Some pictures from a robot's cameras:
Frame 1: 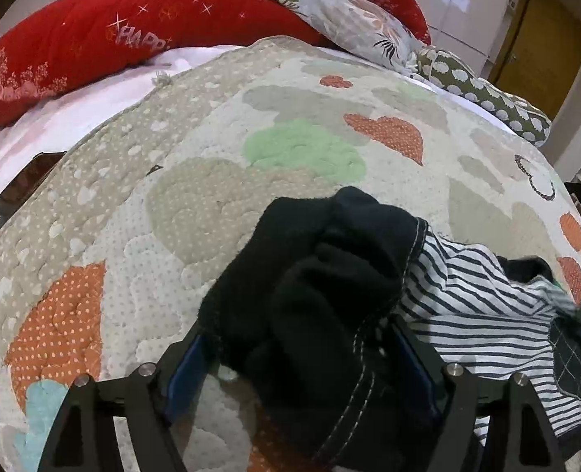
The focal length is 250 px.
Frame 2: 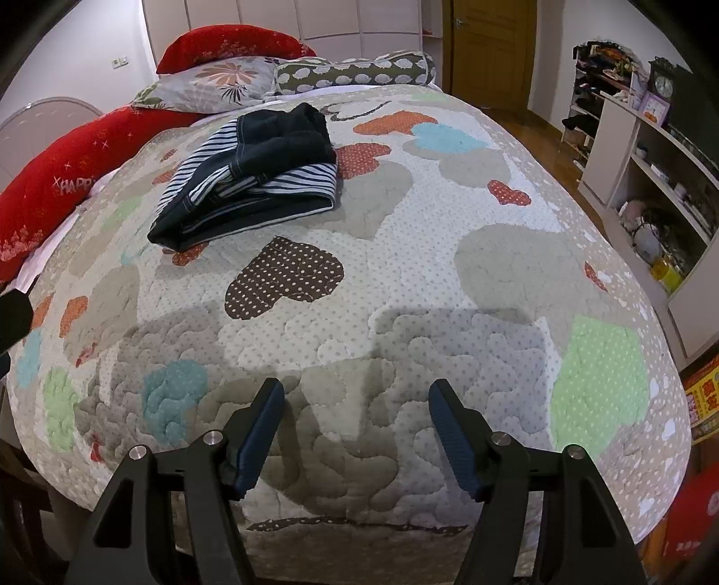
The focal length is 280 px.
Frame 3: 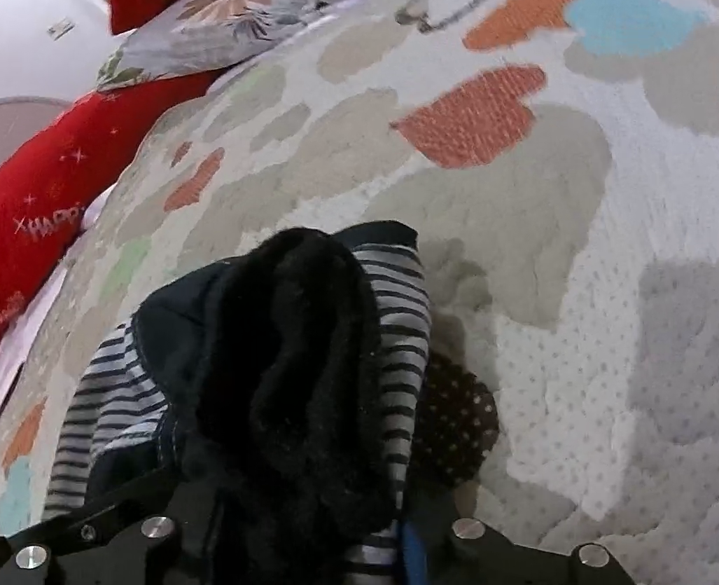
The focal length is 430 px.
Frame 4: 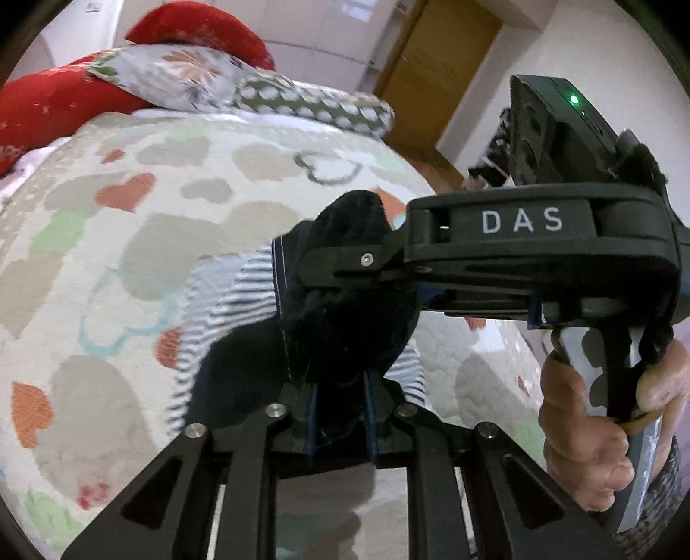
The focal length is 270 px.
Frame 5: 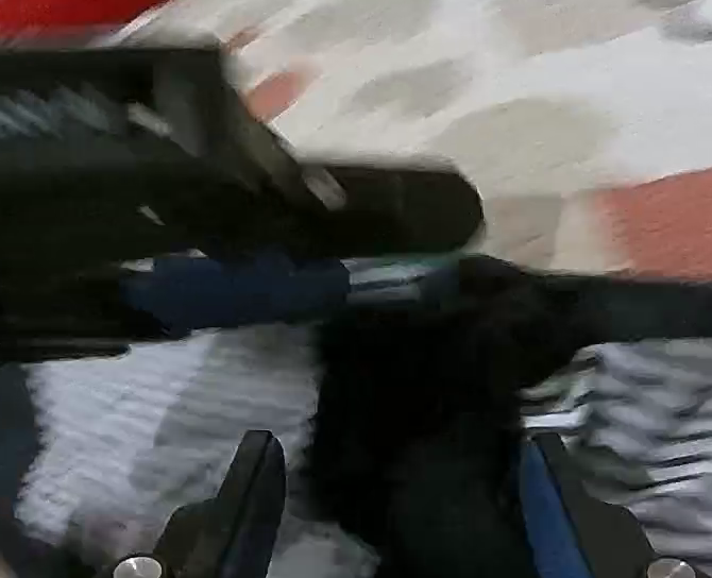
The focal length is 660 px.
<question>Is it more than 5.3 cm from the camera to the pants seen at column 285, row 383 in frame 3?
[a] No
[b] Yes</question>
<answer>[b]</answer>
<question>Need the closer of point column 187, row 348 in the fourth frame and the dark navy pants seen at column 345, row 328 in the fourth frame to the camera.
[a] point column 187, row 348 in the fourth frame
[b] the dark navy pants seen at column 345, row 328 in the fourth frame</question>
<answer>[b]</answer>
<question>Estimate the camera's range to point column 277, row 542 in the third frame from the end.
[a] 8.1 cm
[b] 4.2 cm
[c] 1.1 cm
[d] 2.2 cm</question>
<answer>[a]</answer>
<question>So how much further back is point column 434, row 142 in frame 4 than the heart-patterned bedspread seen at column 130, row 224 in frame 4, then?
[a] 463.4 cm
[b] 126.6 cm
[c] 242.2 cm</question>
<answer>[c]</answer>
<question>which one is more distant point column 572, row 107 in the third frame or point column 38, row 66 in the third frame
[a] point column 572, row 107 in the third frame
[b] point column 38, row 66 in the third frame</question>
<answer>[b]</answer>
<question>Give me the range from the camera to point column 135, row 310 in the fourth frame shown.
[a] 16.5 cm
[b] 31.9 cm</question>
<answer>[a]</answer>
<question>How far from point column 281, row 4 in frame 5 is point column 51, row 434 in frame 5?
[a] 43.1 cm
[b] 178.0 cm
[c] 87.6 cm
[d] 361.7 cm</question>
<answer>[a]</answer>
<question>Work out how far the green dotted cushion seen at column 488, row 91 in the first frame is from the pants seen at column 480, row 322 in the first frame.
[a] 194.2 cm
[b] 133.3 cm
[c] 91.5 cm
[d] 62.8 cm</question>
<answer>[d]</answer>
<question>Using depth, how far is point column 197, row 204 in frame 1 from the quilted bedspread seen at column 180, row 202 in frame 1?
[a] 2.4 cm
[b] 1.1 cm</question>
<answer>[b]</answer>
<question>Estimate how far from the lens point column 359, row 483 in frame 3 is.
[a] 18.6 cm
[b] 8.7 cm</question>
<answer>[b]</answer>
